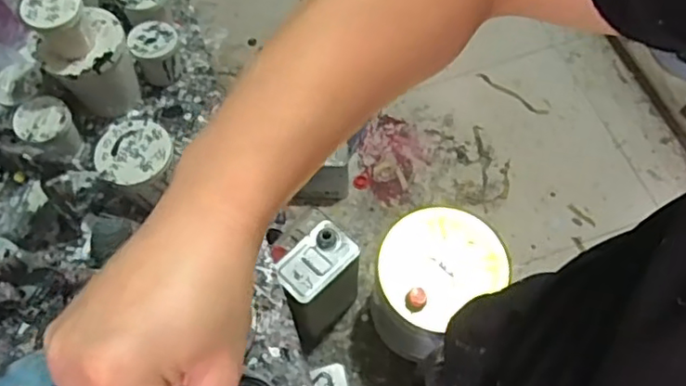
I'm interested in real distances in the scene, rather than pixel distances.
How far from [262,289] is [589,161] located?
106.9 centimetres

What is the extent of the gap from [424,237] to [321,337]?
1.238 feet

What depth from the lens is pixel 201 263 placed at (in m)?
0.256

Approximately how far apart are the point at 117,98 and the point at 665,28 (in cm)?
74.2

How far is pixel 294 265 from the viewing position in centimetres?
114.7

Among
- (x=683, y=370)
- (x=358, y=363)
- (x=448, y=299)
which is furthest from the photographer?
(x=358, y=363)

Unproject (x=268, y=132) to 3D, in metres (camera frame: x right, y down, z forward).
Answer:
(-0.035, -0.028, 0.279)

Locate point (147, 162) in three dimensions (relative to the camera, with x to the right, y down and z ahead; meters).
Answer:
(-0.236, -0.036, 0.720)

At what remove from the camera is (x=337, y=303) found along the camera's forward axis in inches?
53.96

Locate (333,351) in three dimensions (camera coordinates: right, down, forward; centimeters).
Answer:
(-2.1, 35.9, 135.1)

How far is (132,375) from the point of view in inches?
9.00

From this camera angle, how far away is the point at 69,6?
2.317ft

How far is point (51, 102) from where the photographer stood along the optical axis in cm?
78.8

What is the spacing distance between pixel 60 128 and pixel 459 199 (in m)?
0.985

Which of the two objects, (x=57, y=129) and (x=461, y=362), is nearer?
(x=461, y=362)

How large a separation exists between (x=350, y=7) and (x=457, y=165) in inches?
49.52

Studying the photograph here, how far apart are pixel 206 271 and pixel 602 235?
1358 mm

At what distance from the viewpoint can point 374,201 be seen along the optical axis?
4.902 feet

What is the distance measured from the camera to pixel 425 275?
1126 millimetres

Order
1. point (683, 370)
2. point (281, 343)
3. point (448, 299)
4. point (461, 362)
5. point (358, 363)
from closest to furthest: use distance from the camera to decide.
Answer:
1. point (683, 370)
2. point (461, 362)
3. point (281, 343)
4. point (448, 299)
5. point (358, 363)

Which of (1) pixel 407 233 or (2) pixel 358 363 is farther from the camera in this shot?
(2) pixel 358 363

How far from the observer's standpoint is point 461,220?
3.848 ft

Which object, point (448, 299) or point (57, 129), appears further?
point (448, 299)
